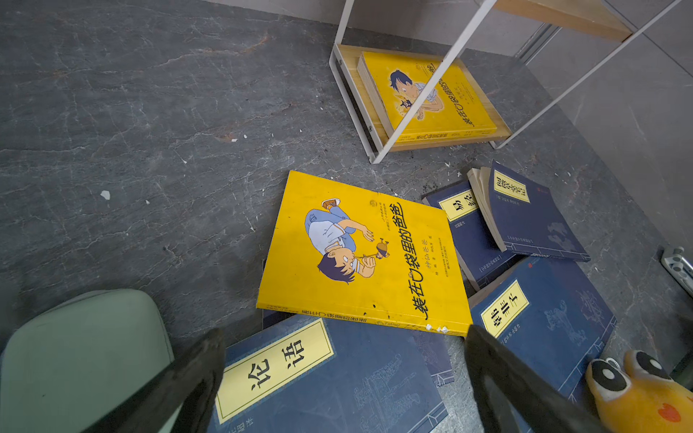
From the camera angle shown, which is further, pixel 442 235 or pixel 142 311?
pixel 442 235

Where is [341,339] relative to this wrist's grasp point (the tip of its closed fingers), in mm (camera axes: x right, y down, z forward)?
(-3, 61, 124)

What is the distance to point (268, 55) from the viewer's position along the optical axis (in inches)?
15.03

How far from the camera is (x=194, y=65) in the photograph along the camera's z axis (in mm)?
328

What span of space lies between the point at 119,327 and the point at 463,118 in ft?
1.505

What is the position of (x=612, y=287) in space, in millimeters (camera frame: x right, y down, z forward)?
(441, 127, 401)

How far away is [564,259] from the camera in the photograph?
14.37 inches

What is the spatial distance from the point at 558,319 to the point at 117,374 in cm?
44.2

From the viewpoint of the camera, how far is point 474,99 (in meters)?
0.419

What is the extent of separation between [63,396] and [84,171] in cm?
18.3

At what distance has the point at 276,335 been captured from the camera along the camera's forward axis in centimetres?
19.9

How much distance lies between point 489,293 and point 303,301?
214 millimetres

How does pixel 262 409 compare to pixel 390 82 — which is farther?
pixel 390 82

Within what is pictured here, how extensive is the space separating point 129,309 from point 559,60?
1038mm

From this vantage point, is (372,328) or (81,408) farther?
(372,328)

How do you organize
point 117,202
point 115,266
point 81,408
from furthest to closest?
point 117,202 > point 115,266 > point 81,408

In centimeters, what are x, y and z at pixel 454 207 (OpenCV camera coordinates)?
(15.7, 0.2, 35.1)

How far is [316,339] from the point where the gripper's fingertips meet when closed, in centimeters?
13.2

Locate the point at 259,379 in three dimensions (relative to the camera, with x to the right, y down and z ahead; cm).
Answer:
(-6.6, 12.4, 18.4)

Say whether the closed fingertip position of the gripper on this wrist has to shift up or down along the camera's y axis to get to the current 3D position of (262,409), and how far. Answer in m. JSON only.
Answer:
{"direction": "down", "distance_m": 0.089}

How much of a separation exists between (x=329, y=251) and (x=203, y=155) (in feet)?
0.580

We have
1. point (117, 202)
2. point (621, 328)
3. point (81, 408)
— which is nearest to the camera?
point (81, 408)

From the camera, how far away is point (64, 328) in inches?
6.08

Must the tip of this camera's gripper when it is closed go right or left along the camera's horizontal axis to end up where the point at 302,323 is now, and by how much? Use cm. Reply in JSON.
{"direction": "left", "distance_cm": 3.7}

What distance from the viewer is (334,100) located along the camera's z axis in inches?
15.12

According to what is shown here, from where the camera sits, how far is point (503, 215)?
0.346 metres

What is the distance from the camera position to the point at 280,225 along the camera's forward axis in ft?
0.795
